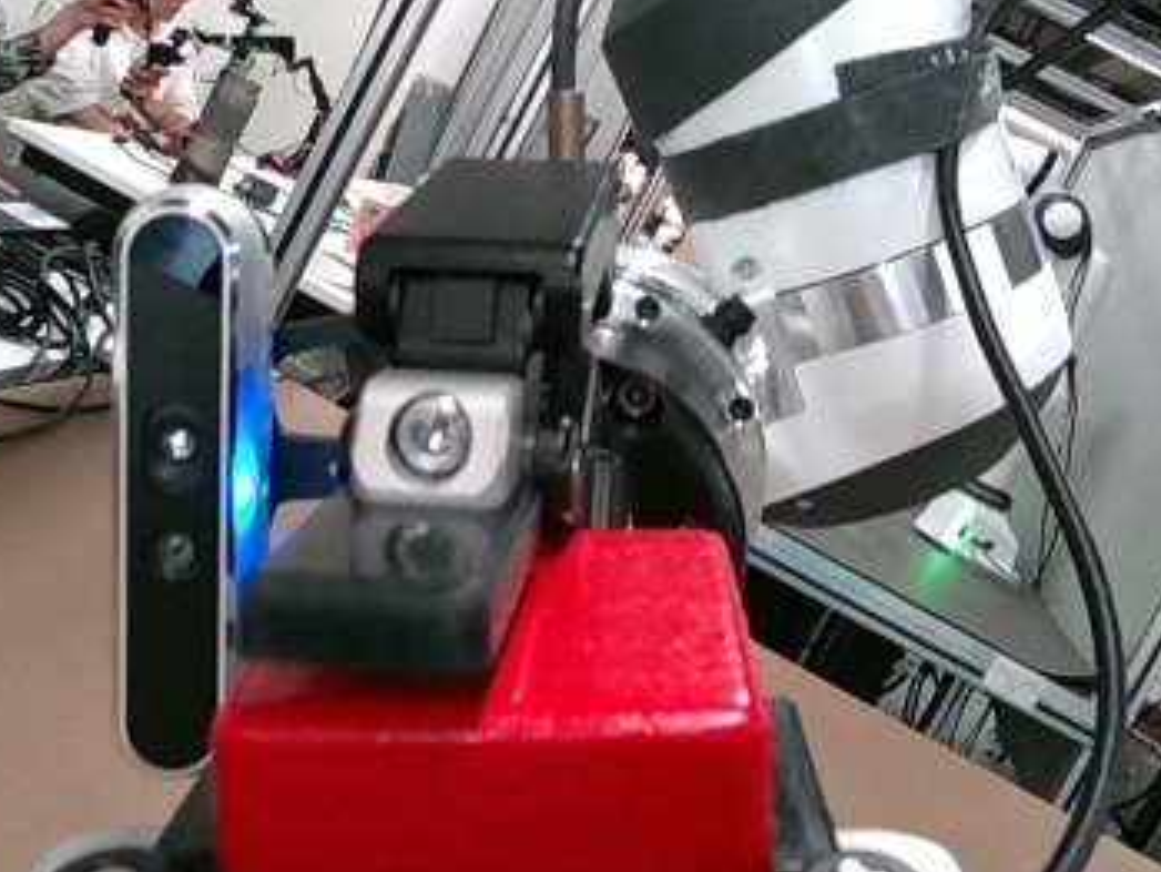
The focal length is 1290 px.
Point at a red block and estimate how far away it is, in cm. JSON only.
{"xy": [517, 863], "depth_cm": 10.4}
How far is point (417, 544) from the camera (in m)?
0.111
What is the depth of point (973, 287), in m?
0.364
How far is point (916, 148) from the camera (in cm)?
36.7
